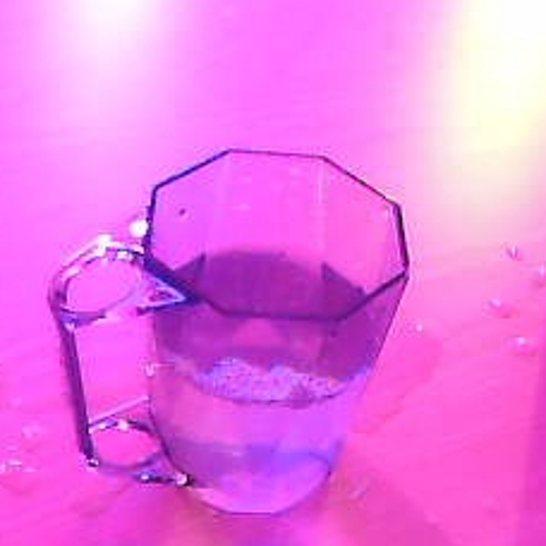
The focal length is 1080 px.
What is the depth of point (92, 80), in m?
0.55
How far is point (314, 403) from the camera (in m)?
0.34
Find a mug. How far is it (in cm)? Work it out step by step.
Position in the image: (264, 274)
Opposite edges: (154, 481), (277, 151)
Apparent span = sqrt((277 - 154)^2 + (481 - 151)^2) = 352 px
True span ≈ 11.8 cm
Distance from the camera = focal length * true span / apparent span = 1080 * 11.8 / 352 = 36.2 cm
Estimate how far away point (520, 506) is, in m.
0.39
